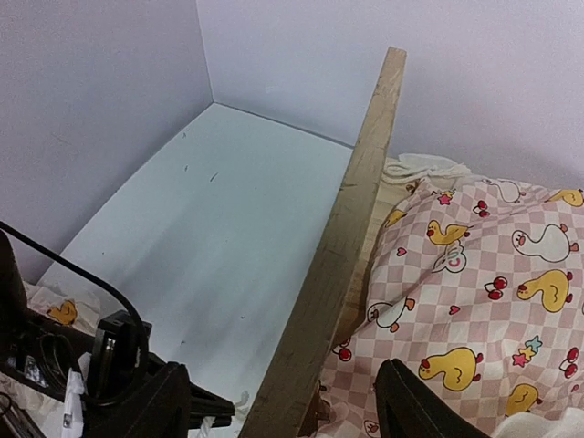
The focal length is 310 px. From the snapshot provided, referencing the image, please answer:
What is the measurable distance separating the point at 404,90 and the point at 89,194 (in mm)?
588

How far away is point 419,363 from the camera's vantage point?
0.701 feet

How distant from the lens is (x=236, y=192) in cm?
52.9

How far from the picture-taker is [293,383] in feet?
0.33

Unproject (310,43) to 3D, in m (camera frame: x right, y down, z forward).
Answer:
(0.044, -0.309, 0.490)

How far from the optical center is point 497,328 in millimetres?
191

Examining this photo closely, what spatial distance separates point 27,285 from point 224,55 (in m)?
0.58

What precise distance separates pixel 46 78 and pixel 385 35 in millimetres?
519

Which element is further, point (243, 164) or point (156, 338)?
point (243, 164)

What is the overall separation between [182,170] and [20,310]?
0.45 metres

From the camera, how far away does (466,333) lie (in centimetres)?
20.2

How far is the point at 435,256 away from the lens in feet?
0.88

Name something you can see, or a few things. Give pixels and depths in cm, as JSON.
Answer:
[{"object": "pink-and-white checked cushion", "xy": [474, 301], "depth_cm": 21.5}]

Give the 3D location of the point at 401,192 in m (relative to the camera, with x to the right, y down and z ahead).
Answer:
(0.152, -0.036, 0.394)

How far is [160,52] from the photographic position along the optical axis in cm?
51.3

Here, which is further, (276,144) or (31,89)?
(276,144)

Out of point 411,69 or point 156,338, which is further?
point 411,69

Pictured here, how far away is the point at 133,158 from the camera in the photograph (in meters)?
0.57
